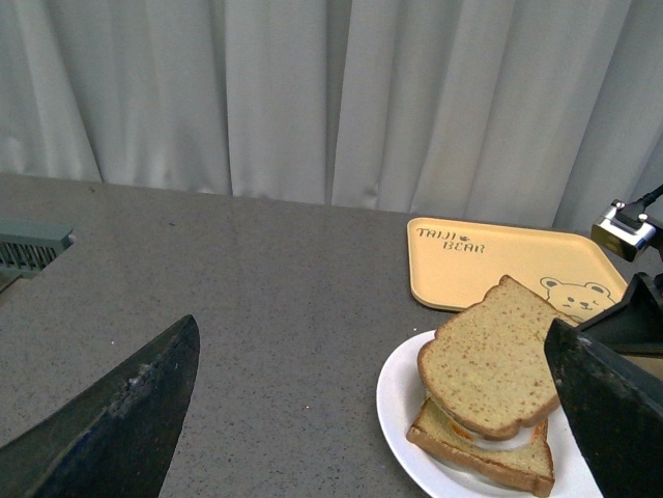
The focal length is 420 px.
[request] Which sits closer to the camera, the spot at pixel column 467, row 261 or the spot at pixel column 445, row 468, in this frame?
[reply] the spot at pixel column 445, row 468
[request] How far does the spot at pixel column 182, row 325 sit from the spot at pixel column 467, row 261 (centimeters)?
[reply] 58.8 cm
[request] Range to the spot at pixel column 313, row 240 (centimeters)?
[reply] 65.5 cm
[request] Along the viewing direction, how far away is the spot at pixel column 515, row 326 (centimeters)?
[reply] 36.6 cm
[request] what is distance of the spot at pixel column 55, row 402 to the camera
Use centimeters.
[reply] 38.5 cm
[request] From the camera, how far is the spot at pixel column 182, row 325 (centimeters)?
[reply] 9.2 cm
[request] What's the distance to the spot at pixel column 60, row 93 from the camera position (centimeters)?
[reply] 68.6 cm
